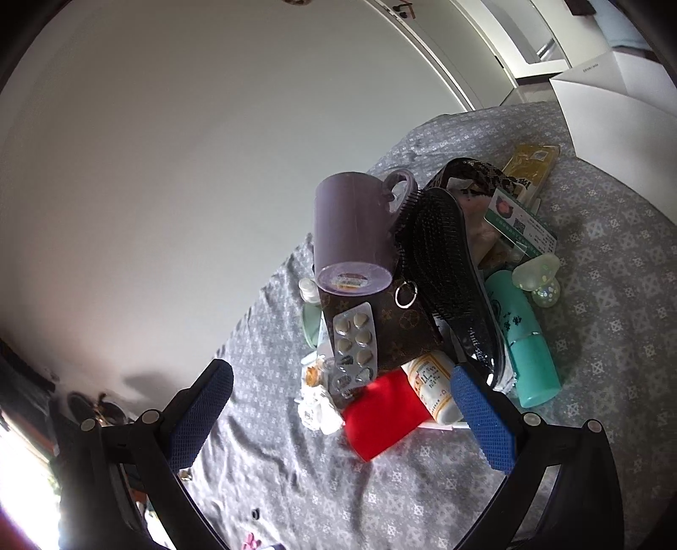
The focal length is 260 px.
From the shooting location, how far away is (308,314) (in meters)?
0.376

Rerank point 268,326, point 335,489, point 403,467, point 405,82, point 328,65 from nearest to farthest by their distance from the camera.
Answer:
point 403,467, point 335,489, point 268,326, point 328,65, point 405,82

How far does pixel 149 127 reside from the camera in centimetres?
82.7

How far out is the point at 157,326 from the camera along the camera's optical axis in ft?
3.878

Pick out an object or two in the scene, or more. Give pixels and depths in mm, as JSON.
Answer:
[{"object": "red cup", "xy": [387, 414], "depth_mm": 220}, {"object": "black hairbrush", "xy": [448, 262], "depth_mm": 199}, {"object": "brown wallet", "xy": [402, 330], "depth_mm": 223}, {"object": "teal bottle", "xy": [527, 338], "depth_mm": 155}, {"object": "blister pack", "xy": [355, 347], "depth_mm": 243}, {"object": "purple mug", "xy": [353, 228], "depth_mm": 225}]

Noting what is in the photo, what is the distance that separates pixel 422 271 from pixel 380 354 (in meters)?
0.081

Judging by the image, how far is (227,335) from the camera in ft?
4.367

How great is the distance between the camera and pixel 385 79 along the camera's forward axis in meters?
1.087

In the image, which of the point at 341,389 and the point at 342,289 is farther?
the point at 342,289

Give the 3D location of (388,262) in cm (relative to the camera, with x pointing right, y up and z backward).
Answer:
(4.3, 2.0, -22.4)

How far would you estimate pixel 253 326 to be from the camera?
2.042 ft

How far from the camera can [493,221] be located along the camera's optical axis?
0.645 ft

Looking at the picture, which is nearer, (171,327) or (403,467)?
(403,467)

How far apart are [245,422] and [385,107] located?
1.477m

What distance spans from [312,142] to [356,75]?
46.8cm

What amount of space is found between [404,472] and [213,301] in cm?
128.4

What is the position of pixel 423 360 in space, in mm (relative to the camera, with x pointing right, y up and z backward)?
(71, -63, -205)

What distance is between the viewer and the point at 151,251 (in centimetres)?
105.1
